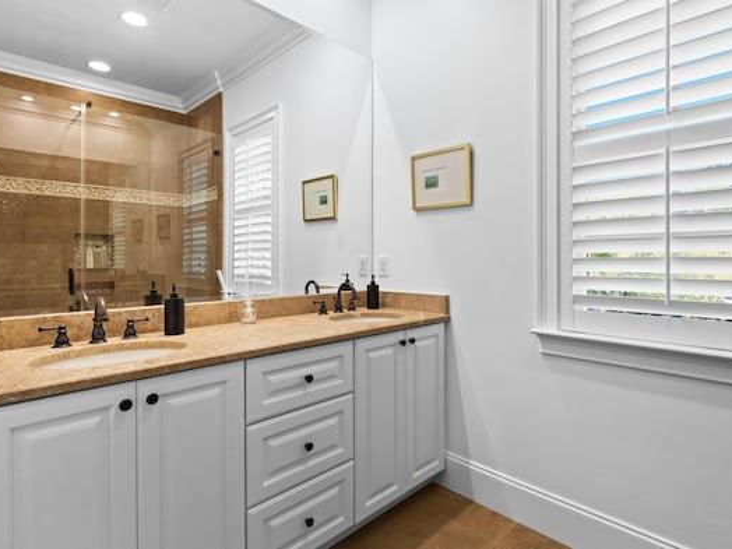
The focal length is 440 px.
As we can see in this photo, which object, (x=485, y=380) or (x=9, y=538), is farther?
(x=485, y=380)

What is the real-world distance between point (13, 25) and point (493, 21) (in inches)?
72.1

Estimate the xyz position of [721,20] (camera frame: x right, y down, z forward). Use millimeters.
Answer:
(1151, -822, 1381)

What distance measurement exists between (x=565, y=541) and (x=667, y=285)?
111 centimetres

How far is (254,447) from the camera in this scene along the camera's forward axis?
4.74 ft

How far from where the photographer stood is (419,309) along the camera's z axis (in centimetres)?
232

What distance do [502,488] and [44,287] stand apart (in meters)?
2.00

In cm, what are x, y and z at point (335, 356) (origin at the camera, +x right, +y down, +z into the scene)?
(-11, 32, 170)

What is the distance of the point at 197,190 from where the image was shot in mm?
1869

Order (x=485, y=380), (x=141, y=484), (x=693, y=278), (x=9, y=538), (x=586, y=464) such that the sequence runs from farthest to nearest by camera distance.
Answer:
(x=485, y=380) → (x=586, y=464) → (x=693, y=278) → (x=141, y=484) → (x=9, y=538)

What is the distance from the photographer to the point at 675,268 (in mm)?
1489

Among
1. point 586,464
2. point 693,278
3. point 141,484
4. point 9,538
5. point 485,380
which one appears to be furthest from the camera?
point 485,380

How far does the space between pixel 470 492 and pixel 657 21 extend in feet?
6.90

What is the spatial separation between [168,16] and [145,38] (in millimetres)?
153

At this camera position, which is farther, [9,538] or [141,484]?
[141,484]

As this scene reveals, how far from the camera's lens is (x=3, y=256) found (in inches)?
55.9

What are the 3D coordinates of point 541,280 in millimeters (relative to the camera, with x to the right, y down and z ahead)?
(741, 24, 1831)

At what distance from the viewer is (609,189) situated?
64.6 inches

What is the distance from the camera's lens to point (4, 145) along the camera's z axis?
1.42 metres

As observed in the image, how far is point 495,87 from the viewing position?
199 cm

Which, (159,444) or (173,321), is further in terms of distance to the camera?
(173,321)

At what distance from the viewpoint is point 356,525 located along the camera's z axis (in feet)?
5.86

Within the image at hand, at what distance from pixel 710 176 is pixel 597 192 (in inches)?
14.1
